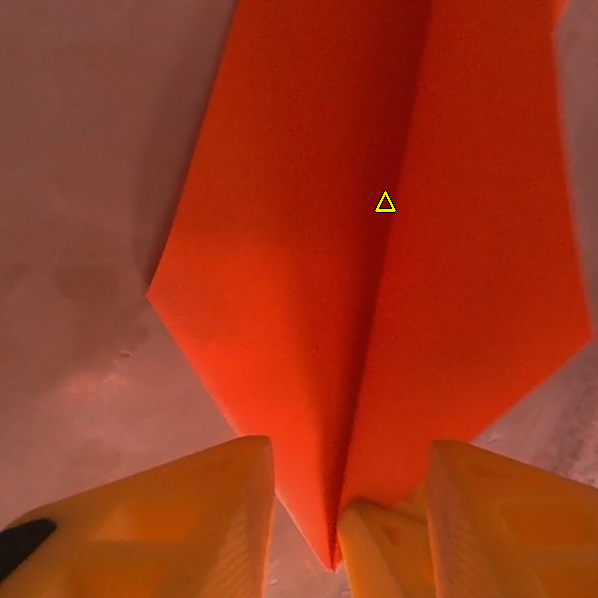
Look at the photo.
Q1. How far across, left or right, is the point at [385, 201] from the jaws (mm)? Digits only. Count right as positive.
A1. 7

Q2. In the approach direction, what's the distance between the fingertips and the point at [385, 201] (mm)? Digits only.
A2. 47

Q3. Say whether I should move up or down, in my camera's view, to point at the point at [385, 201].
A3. up

